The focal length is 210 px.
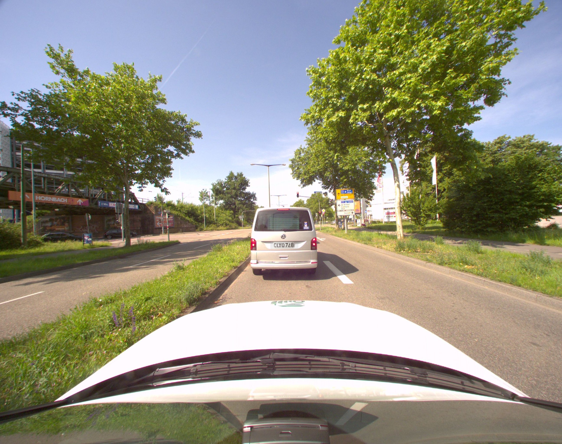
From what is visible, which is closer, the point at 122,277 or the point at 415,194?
the point at 122,277

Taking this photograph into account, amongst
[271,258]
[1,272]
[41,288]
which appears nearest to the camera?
[271,258]

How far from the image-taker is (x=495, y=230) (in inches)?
526

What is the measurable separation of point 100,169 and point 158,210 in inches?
1342

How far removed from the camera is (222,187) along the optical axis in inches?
3085

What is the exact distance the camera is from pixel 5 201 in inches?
907

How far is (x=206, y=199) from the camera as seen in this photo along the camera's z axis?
207 feet

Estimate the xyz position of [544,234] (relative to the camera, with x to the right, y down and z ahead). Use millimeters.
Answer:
(13412, 720, 10864)

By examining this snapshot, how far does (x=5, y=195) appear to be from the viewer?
78.6 feet

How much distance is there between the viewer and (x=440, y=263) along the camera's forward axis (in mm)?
6475

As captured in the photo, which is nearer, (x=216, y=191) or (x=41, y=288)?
(x=41, y=288)

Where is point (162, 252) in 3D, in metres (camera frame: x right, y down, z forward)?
(-7.90, 2.01, 13.55)

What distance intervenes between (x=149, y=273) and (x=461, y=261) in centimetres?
991

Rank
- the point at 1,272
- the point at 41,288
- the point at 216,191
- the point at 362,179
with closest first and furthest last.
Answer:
the point at 41,288 → the point at 1,272 → the point at 362,179 → the point at 216,191

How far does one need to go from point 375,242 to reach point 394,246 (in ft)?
9.78

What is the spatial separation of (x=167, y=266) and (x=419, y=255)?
969cm

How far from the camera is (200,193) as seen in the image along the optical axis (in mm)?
62164

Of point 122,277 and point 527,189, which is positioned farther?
point 527,189

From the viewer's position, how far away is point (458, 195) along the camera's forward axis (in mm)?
16112

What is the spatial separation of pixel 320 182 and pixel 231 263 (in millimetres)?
25715

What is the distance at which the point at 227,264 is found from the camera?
647 cm

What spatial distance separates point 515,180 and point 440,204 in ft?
29.9

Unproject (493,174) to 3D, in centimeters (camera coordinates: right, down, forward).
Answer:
(1305, -287, 1314)
